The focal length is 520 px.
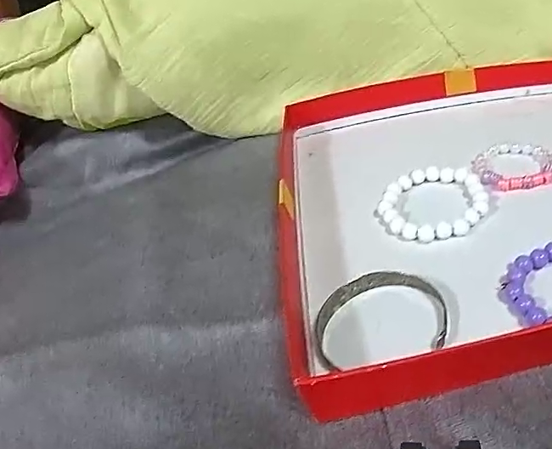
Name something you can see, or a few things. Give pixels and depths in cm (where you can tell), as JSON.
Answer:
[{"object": "light green quilt", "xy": [346, 20], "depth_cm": 40.1}, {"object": "white bead bracelet", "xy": [431, 205]}, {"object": "silver bangle", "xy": [385, 320]}]

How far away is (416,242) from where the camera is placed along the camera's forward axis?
0.28 meters

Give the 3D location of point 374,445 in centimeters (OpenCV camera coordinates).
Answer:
(3.7, 8.7, 19.0)

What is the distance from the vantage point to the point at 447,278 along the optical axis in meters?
0.25

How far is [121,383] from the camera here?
0.858ft

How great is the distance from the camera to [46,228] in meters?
0.47

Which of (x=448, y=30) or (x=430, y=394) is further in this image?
(x=448, y=30)

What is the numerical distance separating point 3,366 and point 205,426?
0.559 feet

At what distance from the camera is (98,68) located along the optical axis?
0.44 m

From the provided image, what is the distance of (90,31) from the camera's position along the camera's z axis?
17.66 inches

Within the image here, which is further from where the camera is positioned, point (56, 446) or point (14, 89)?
point (14, 89)

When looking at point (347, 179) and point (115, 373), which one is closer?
point (115, 373)

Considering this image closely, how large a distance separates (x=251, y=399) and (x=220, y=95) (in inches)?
10.76

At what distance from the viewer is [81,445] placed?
0.773 ft

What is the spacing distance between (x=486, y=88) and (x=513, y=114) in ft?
0.14

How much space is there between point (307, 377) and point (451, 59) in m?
0.31

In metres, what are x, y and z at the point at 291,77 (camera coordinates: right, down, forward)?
(0.008, -0.122, 0.426)

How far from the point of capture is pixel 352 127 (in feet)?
1.33
